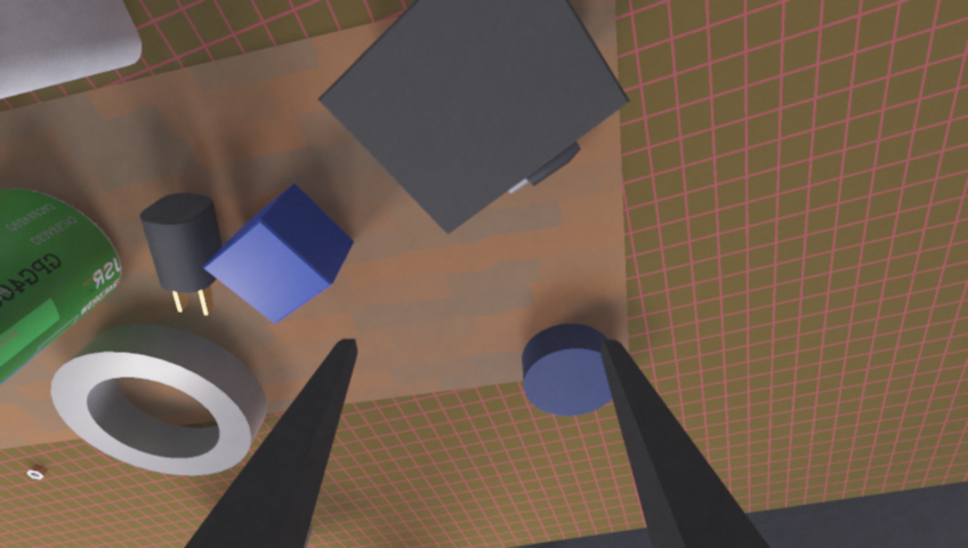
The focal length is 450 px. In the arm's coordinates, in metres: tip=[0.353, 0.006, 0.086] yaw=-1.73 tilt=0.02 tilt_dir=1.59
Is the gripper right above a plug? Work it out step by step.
Plug: at (549, 167)
Going straight down, the gripper lands at: (485, 160)
Offset right in the image ≈ 0.027 m
Offset up in the image ≈ 0.000 m
Image right, in the arm's axes = (cos(yaw), sin(yaw)) = (cos(-1.73), sin(-1.73)) = (-0.159, -0.987)
Image up, in the arm's axes = (-sin(yaw), cos(yaw)) = (0.987, -0.159)
Move = offset right × image right + offset up × image up = 0.027 × (-0.159, -0.987) + 0.000 × (0.987, -0.159) = (-0.004, -0.027) m
New position = tip + move = (0.353, 0.006) + (-0.004, -0.027) = (0.349, -0.021) m
Distance to move = √((-0.004)² + (-0.027)²) = 0.027 m
Lined up (within 0.02 m)? 0.027 ≥ 0.02, so no
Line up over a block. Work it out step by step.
Block: at (282, 255)
Going straight down, the gripper lands at: (485, 160)
Offset right in the image ≈ -0.085 m
Offset up in the image ≈ -0.029 m
Image right, in the arm's axes = (cos(yaw), sin(yaw)) = (cos(-1.73), sin(-1.73)) = (-0.159, -0.987)
Image up, in the arm's axes = (-sin(yaw), cos(yaw)) = (0.987, -0.159)
Move = offset right × image right + offset up × image up = -0.085 × (-0.159, -0.987) + (-0.029) × (0.987, -0.159) = (-0.015, 0.089) m
New position = tip + move = (0.353, 0.006) + (-0.015, 0.089) = (0.338, 0.095) m
Distance to move = √((-0.015)² + 0.089²) = 0.090 m
Lined up already (within 0.02 m)? 0.090 ≥ 0.02, so no
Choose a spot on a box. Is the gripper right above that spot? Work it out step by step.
Box: at (474, 98)
Going straight down, the gripper lands at: (485, 160)
Offset right in the image ≈ -0.003 m
Offset up in the image ≈ 0.044 m
Image right, in the arm's axes = (cos(yaw), sin(yaw)) = (cos(-1.73), sin(-1.73)) = (-0.159, -0.987)
Image up, in the arm's axes = (-sin(yaw), cos(yaw)) = (0.987, -0.159)
Move = offset right × image right + offset up × image up = -0.003 × (-0.159, -0.987) + 0.044 × (0.987, -0.159) = (0.044, -0.004) m
New position = tip + move = (0.353, 0.006) + (0.044, -0.004) = (0.397, 0.002) m
Distance to move = √(0.044² + (-0.004)²) = 0.044 m
Lined up (within 0.02 m)? 0.044 ≥ 0.02, so no
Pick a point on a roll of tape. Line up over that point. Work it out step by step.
Roll of tape: at (172, 367)
Going straight down, the gripper lands at: (485, 160)
Offset right in the image ≈ -0.171 m
Offset up in the image ≈ -0.113 m
Image right, in the arm's axes = (cos(yaw), sin(yaw)) = (cos(-1.73), sin(-1.73)) = (-0.159, -0.987)
Image up, in the arm's axes = (-sin(yaw), cos(yaw)) = (0.987, -0.159)
Move = offset right × image right + offset up × image up = -0.171 × (-0.159, -0.987) + (-0.113) × (0.987, -0.159) = (-0.084, 0.187) m
New position = tip + move = (0.353, 0.006) + (-0.084, 0.187) = (0.269, 0.193) m
Distance to move = √((-0.084)² + 0.187²) = 0.205 m
Lined up already (within 0.02 m)? 0.205 ≥ 0.02, so no
